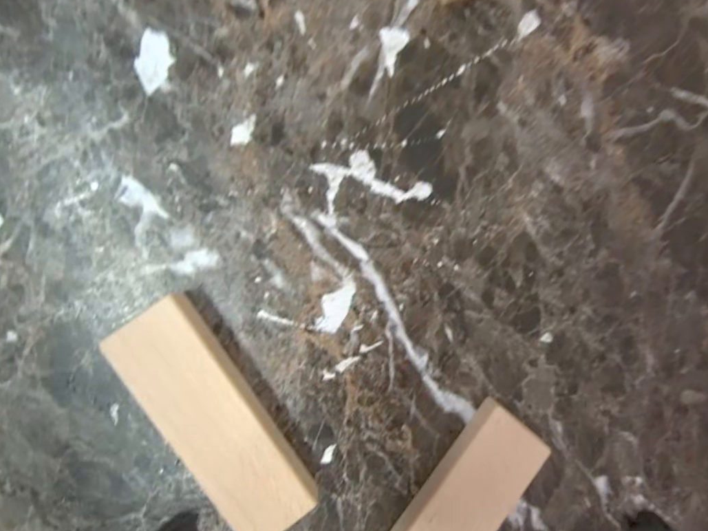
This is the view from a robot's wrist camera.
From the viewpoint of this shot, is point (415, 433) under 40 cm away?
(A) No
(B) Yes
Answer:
(B) Yes
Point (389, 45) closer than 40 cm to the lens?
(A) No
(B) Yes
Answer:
(B) Yes
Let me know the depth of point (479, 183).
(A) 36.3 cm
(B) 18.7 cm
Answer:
(B) 18.7 cm
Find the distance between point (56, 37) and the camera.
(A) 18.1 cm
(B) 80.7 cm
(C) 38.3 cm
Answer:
(A) 18.1 cm
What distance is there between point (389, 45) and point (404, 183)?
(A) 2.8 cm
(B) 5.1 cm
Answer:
(B) 5.1 cm
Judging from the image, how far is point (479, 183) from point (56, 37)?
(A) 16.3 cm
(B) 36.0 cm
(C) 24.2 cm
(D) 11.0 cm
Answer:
(A) 16.3 cm
